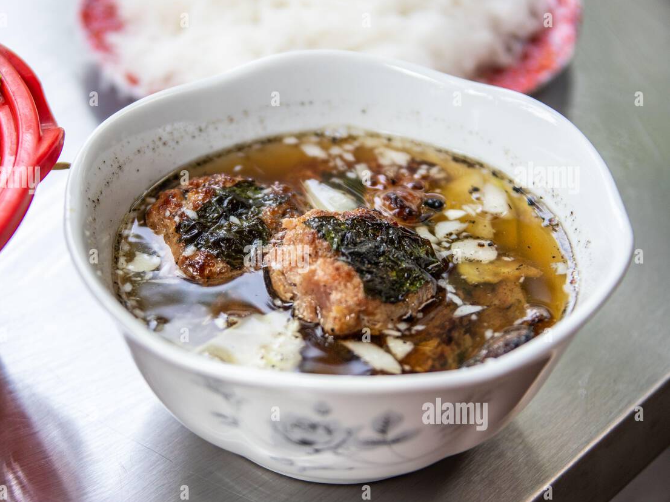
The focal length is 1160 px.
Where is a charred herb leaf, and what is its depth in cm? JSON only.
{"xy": [379, 254], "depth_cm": 30.0}
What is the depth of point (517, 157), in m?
0.340
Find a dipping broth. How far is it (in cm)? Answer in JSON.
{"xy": [344, 284], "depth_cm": 29.3}
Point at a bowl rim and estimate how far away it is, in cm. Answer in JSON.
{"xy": [347, 381], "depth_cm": 25.2}
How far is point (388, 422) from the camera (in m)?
0.264
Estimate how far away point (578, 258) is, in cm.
31.5
